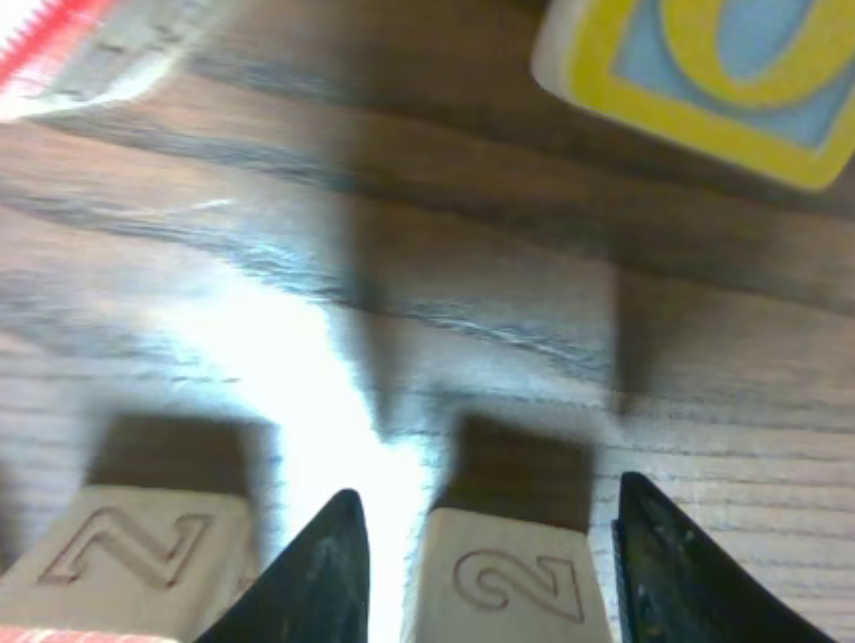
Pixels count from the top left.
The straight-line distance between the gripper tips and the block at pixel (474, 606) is 12 mm.
